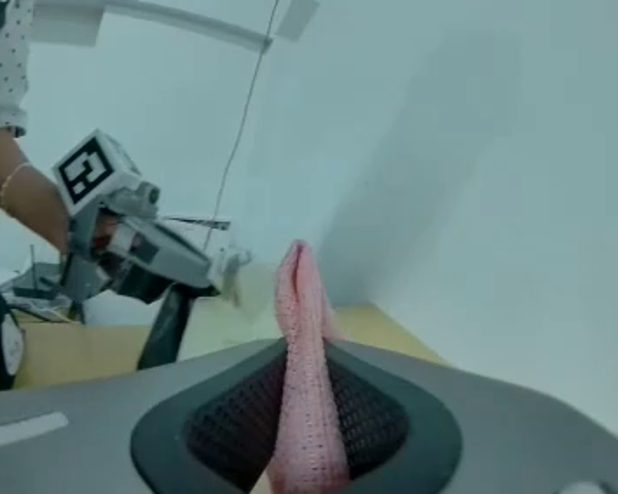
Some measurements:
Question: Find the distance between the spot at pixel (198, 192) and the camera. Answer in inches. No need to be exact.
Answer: 42in

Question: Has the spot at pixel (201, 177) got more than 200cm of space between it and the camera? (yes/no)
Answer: No

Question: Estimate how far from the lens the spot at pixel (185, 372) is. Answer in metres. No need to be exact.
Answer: 0.07m

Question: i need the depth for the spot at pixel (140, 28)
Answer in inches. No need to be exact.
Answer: 27in

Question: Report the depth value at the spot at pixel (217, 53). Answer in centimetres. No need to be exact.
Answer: 85cm

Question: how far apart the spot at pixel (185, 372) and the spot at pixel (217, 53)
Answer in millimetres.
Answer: 1165mm

